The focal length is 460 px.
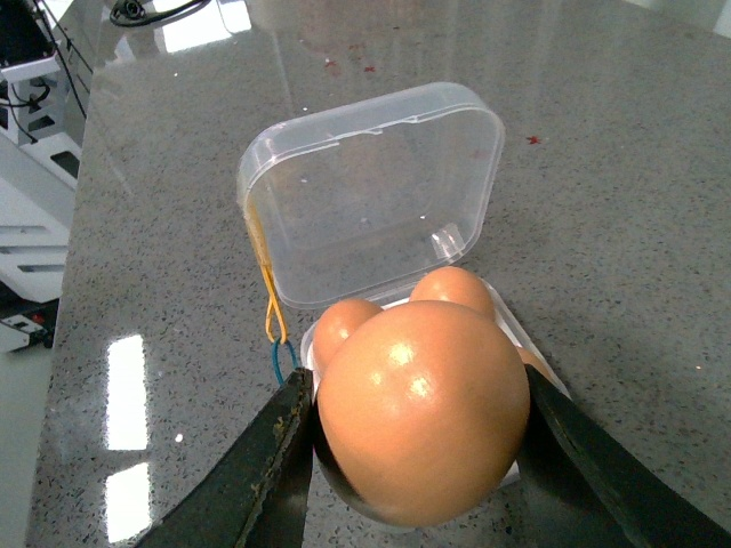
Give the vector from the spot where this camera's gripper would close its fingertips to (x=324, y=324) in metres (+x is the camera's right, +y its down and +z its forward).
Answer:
(-0.026, -0.003, 0.098)

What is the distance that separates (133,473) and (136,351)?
0.078 metres

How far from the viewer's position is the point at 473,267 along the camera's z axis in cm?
29.6

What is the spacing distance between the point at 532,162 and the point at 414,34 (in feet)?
1.087

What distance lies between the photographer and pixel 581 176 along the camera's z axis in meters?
0.348

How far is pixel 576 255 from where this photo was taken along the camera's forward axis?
292mm

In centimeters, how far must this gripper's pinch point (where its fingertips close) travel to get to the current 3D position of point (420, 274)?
14.1

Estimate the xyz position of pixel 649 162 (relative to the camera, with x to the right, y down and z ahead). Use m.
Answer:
(0.220, -0.091, 0.351)

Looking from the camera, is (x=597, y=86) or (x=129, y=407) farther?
(x=597, y=86)

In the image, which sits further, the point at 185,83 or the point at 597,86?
the point at 185,83

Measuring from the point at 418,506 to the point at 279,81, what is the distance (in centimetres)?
53.8

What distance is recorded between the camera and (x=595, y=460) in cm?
7.0

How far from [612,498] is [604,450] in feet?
0.033

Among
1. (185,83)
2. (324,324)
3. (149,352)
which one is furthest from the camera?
(185,83)

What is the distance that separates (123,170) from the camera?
0.423 m

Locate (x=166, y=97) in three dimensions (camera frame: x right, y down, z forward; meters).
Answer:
(-0.235, -0.214, 0.529)

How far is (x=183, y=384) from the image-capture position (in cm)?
25.7

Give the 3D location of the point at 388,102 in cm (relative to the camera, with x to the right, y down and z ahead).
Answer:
(0.8, -6.1, 15.7)

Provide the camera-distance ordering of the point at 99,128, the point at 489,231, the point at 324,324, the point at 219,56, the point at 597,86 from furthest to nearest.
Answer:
the point at 219,56, the point at 99,128, the point at 597,86, the point at 489,231, the point at 324,324

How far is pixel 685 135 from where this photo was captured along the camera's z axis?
1.214 feet

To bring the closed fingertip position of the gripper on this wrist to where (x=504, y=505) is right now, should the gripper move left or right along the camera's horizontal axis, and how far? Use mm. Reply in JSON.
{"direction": "right", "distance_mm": 52}

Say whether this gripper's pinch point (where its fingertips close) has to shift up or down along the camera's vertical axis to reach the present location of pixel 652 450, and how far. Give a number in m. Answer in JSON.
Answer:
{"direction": "down", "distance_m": 0.055}

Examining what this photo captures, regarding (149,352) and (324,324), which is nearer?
(324,324)

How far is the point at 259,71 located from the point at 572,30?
38.6cm

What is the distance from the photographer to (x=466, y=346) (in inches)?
3.16

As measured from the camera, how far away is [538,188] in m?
0.344

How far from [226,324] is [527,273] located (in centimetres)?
19.1
